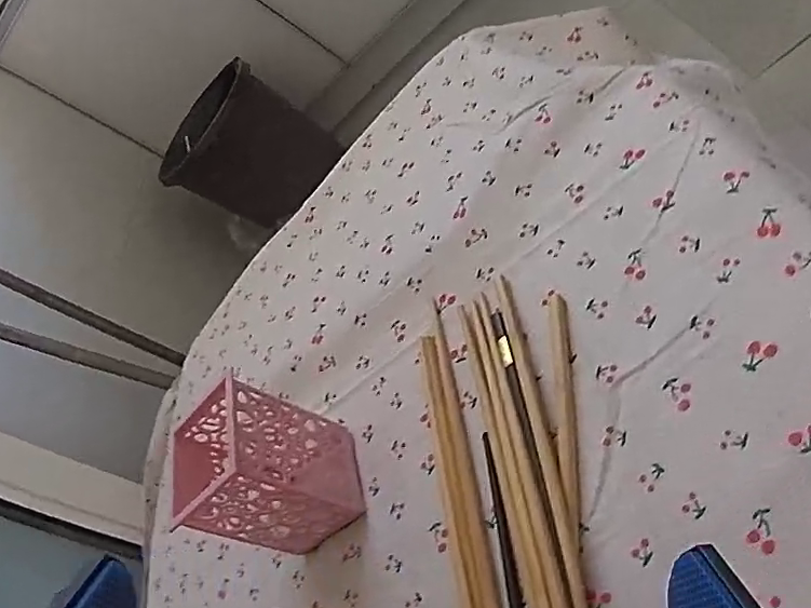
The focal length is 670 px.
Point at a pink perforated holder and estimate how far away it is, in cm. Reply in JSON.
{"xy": [267, 472], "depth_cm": 36.7}
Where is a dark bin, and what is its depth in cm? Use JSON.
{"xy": [243, 150], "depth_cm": 102.4}
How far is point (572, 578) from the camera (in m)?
0.272
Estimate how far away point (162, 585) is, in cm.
57.4
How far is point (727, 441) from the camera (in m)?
0.254
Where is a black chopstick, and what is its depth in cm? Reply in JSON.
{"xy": [513, 589], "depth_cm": 30.1}
